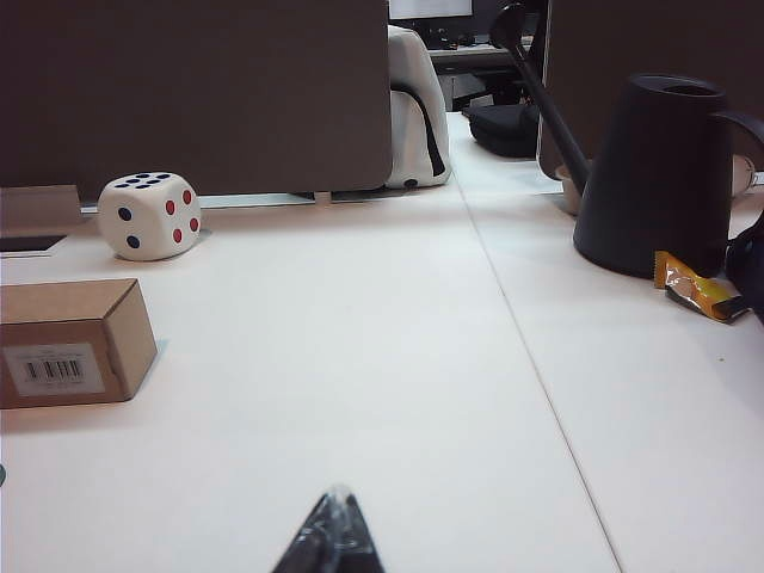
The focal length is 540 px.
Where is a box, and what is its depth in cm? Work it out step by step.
Pixel: (78, 345)
Edges: (72, 281), (79, 402)
Size in the image = sqrt((79 - 72)^2 + (402 - 281)^2) = 121 px
Physical size ≈ 8.9 cm
Depth = focal length * physical size / size in the image = 540 * 8.9 / 121 = 39.7 cm
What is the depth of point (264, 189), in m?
0.758
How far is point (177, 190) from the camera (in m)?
0.615
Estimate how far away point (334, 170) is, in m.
0.745
